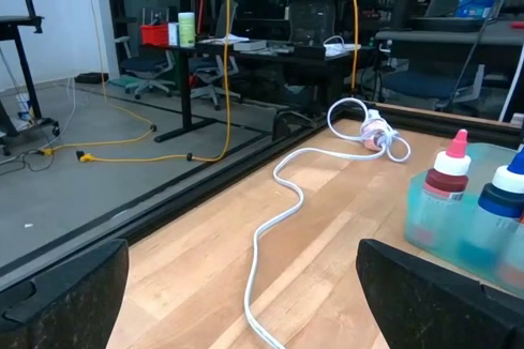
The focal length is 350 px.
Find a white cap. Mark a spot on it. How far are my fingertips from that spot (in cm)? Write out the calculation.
Where the fingertips would meet: at (246, 257), depth: about 11.0 cm
White cap: at (452, 166), depth: about 31.7 cm
Forward = object depth - fingertip depth = 31.7 - 11.0 = 20.7 cm
Right of the fingertips: about 21.0 cm
Down from the fingertips: about -4.7 cm
Distance = sqrt(forward^2 + right^2 + down^2) = sqrt(20.7^2 + 21.0^2 + (-4.7)^2) = 29.9 cm
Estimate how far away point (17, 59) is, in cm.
365.4
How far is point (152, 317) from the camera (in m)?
0.29
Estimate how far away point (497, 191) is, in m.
0.30
